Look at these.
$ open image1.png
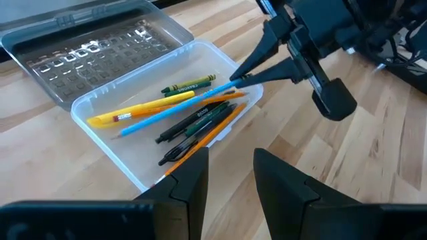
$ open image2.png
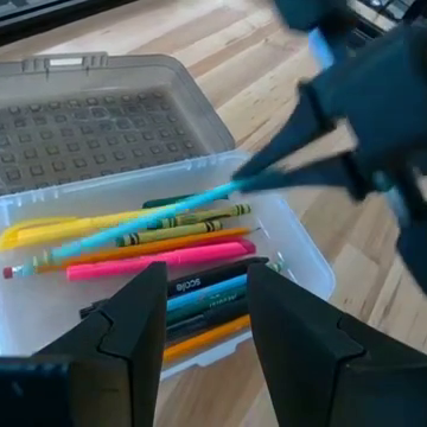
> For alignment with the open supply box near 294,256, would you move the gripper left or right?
right
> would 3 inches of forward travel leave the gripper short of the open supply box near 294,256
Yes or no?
yes
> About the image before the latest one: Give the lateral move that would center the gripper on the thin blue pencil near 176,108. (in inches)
2.3 inches to the left
